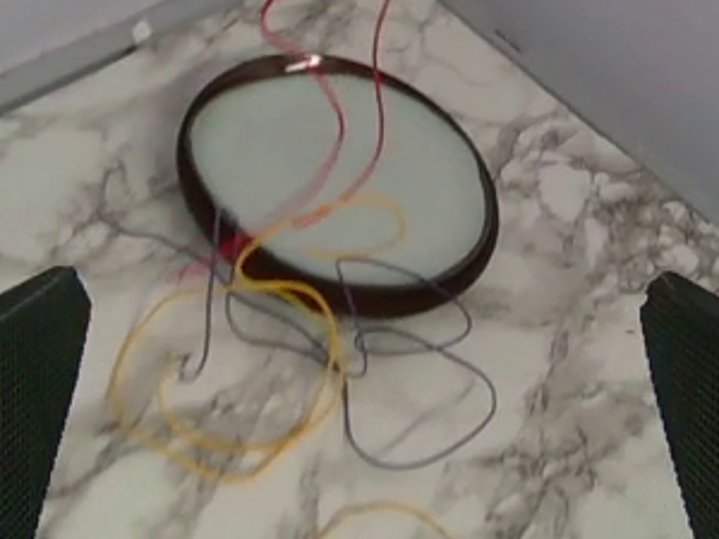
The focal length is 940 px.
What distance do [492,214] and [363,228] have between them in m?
0.088

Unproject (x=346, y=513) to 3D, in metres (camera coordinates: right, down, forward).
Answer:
(-0.006, 0.121, 0.485)

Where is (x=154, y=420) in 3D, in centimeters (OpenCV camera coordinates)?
(-10.2, 7.4, 48.0)

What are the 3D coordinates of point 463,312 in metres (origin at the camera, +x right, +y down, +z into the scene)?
(0.064, 0.025, 0.580)

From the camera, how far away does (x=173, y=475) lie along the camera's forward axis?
46.8 centimetres

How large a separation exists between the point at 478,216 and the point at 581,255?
0.303ft

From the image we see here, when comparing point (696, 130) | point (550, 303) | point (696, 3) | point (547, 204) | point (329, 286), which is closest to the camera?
point (329, 286)

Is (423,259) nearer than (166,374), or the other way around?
(166,374)

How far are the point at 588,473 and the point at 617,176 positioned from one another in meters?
0.248

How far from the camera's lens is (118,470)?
1.511ft

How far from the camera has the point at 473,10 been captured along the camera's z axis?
2.690ft

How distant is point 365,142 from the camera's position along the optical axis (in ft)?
1.970

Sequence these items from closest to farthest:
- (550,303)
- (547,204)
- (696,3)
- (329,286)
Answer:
(329,286) → (550,303) → (547,204) → (696,3)

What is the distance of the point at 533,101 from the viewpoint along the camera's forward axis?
2.343ft

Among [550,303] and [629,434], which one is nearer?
[629,434]

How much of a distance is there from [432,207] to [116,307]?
0.202 meters

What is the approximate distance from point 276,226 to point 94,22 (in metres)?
0.212

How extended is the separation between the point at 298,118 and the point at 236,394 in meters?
0.186

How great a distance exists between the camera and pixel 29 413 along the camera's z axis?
131 millimetres

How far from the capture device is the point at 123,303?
0.510 metres

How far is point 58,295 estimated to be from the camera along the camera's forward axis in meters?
0.143

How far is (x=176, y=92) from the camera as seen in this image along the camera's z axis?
0.605m

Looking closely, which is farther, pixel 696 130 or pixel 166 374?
pixel 696 130
